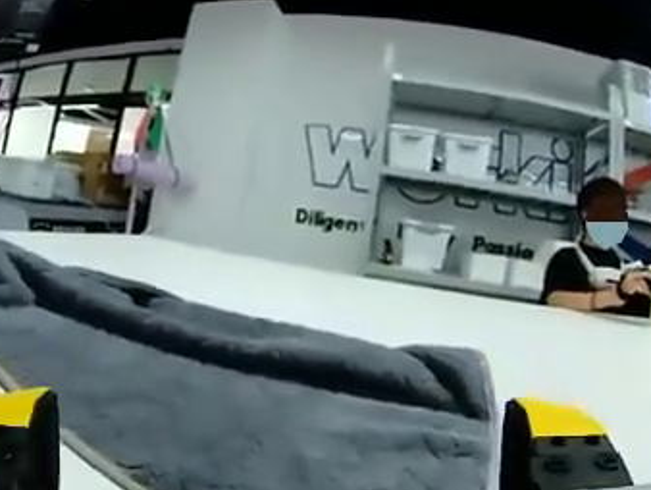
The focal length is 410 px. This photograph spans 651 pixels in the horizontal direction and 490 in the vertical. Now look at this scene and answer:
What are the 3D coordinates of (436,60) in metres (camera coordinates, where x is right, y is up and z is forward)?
(0.877, 1.370, 2.803)

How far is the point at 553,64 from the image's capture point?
2638 mm

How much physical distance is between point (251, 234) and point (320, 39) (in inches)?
64.10

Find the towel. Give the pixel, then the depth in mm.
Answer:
(268, 419), 240 mm

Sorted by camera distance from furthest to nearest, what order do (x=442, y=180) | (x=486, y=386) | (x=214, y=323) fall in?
1. (x=442, y=180)
2. (x=214, y=323)
3. (x=486, y=386)

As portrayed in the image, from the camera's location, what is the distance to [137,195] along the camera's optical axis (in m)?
2.72

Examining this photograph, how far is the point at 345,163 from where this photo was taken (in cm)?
291.9

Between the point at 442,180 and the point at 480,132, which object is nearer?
the point at 442,180

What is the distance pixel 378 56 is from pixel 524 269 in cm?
186.5

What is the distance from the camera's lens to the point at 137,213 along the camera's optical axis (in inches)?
113.85

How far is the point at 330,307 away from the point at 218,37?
117.43 inches

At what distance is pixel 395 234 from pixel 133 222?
1.94 m

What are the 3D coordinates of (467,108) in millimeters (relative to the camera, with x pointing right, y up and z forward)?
(990, 904, 2571)

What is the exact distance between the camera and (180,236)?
2.98 meters

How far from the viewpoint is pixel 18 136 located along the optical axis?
412.5 centimetres

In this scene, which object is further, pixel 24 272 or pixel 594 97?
pixel 594 97

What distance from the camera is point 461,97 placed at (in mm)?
2378

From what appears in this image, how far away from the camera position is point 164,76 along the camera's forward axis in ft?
12.38
